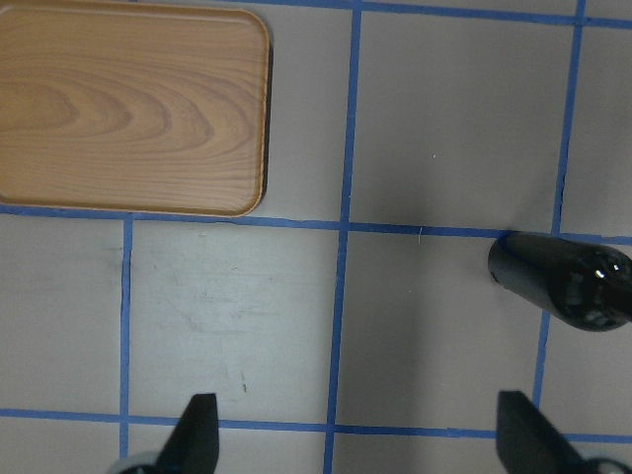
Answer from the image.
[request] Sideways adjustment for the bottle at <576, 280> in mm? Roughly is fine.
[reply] Right by 186 mm.
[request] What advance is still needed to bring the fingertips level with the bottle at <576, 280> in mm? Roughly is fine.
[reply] 192 mm.
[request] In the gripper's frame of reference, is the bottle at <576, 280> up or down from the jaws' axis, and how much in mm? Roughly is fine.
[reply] Up by 4 mm.
